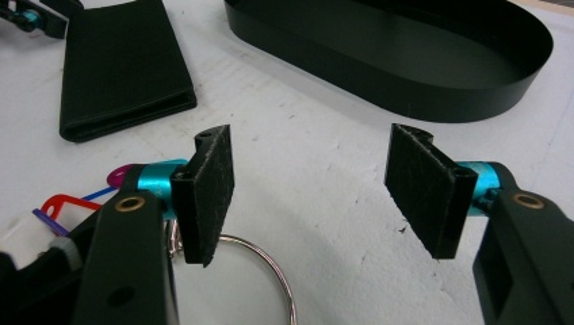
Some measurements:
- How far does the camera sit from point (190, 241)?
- 3.0 inches
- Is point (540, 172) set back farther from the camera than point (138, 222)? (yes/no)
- Yes
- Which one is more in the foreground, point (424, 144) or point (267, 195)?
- Point (424, 144)
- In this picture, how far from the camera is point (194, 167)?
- 3.1 inches
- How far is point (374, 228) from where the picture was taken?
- 6.0 inches
